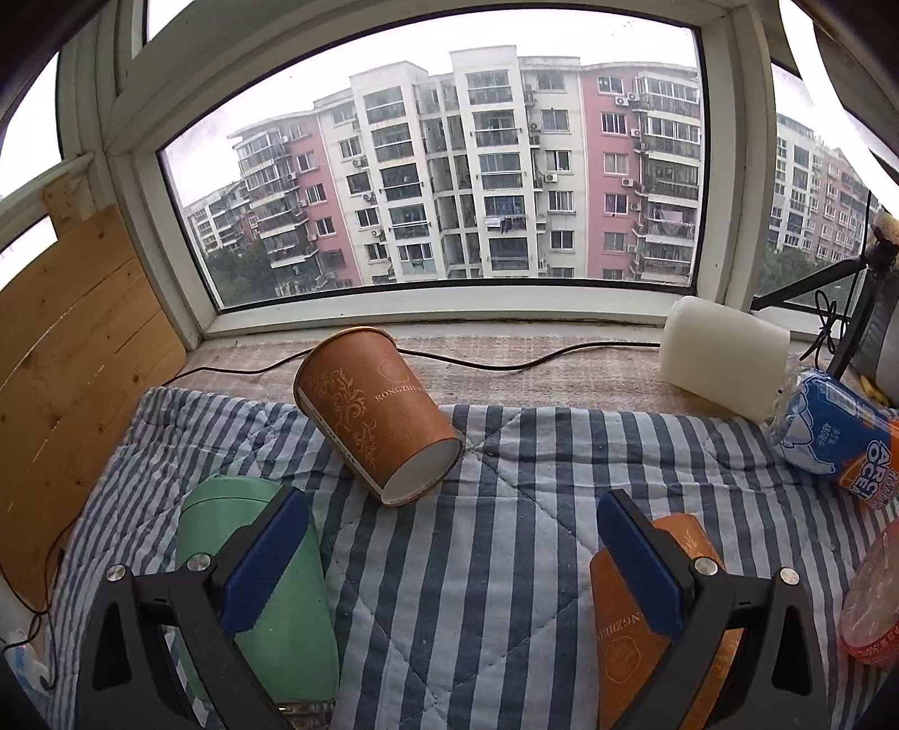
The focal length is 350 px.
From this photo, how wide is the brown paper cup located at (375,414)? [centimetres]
5.8 centimetres

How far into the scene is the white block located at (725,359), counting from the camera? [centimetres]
18.0 centimetres

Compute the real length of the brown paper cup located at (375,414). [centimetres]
10.1 centimetres

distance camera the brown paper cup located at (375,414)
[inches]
6.6 inches

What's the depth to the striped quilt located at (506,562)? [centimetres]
15.3 centimetres

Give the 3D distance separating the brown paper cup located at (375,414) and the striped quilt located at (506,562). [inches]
3.8 inches

